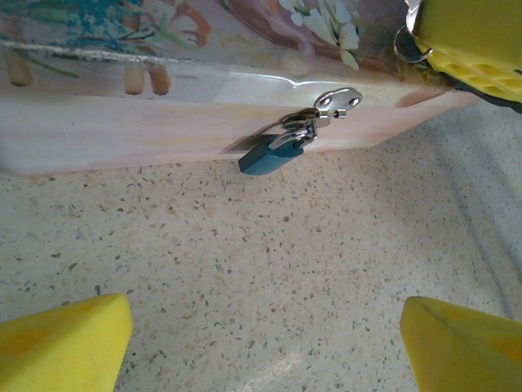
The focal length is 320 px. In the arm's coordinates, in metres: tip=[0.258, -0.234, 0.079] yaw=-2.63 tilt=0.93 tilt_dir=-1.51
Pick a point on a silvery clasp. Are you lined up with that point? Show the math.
Silvery clasp: pixel (339, 100)
Going straight down, the gripper lands at: (192, 309)
Offset right in the image ≈ 0.026 m
Offset up in the image ≈ 0.076 m
Image right, in the arm's axes = (cos(yaw), sin(yaw)) = (cos(-2.63), sin(-2.63)) = (-0.872, -0.490)
Image up, in the arm's axes = (-sin(yaw), cos(yaw)) = (0.490, -0.872)
Move = offset right × image right + offset up × image up = 0.026 × (-0.872, -0.490) + 0.076 × (0.490, -0.872) = (0.015, -0.079) m
New position = tip + move = (0.258, -0.234) + (0.015, -0.079) = (0.273, -0.313) m
Length of the move = √(0.015² + (-0.079)²) = 0.080 m
Lined up (within 0.02 m)? 0.080 ≥ 0.02, so no
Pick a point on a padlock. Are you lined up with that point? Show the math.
Padlock: pixel (272, 154)
Going straight down, the gripper lands at: (192, 309)
Offset right in the image ≈ 0.018 m
Offset up in the image ≈ 0.068 m
Image right, in the arm's axes = (cos(yaw), sin(yaw)) = (cos(-2.63), sin(-2.63)) = (-0.872, -0.490)
Image up, in the arm's axes = (-sin(yaw), cos(yaw)) = (0.490, -0.872)
Move = offset right × image right + offset up × image up = 0.018 × (-0.872, -0.490) + 0.068 × (0.490, -0.872) = (0.018, -0.068) m
New position = tip + move = (0.258, -0.234) + (0.018, -0.068) = (0.276, -0.302) m
Length of the move = √(0.018² + (-0.068)²) = 0.070 m
Lined up (within 0.02 m)? 0.070 ≥ 0.02, so no
